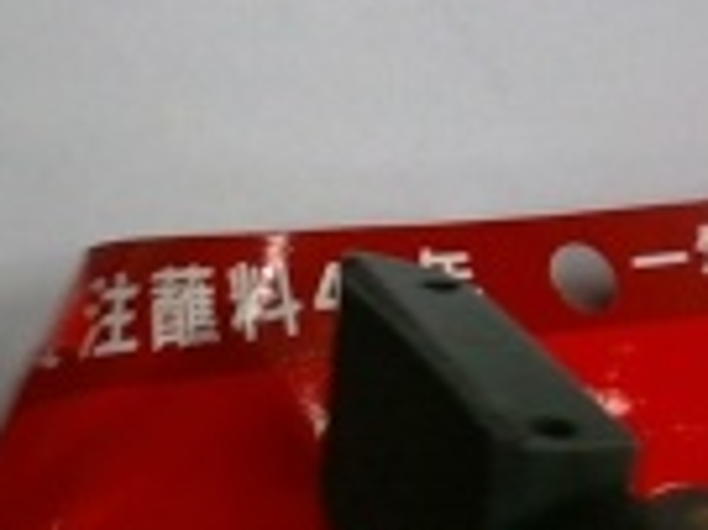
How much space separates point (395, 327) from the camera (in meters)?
0.089

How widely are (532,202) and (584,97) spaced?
19mm

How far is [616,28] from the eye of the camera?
0.538ft

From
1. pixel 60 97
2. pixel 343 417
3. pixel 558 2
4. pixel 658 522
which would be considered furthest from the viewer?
pixel 558 2

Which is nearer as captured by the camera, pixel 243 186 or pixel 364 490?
pixel 364 490

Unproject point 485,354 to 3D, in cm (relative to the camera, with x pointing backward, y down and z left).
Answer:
(-8.7, 0.7, -0.9)

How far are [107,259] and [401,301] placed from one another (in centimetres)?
3.4

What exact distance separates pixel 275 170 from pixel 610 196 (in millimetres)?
44

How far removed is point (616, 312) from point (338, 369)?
3.4cm

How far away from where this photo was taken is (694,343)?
123 millimetres

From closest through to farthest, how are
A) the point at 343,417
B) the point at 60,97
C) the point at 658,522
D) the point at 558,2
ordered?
the point at 658,522, the point at 343,417, the point at 60,97, the point at 558,2

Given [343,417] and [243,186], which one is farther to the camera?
[243,186]

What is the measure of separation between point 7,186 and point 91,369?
0.099ft

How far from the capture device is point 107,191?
0.395 feet

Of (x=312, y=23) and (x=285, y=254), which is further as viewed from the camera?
(x=312, y=23)

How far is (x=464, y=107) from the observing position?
147mm

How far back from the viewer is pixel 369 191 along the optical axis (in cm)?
13.5

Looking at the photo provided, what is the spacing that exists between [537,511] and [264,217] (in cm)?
5.9

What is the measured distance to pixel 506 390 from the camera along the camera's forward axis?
8.2 centimetres

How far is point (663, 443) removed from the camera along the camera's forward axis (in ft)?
0.385

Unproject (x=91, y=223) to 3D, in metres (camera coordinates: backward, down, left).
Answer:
(-0.118, -0.005, 0.027)

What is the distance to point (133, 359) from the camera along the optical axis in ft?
0.316

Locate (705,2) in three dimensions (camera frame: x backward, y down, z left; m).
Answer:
(-0.173, -0.034, -0.045)
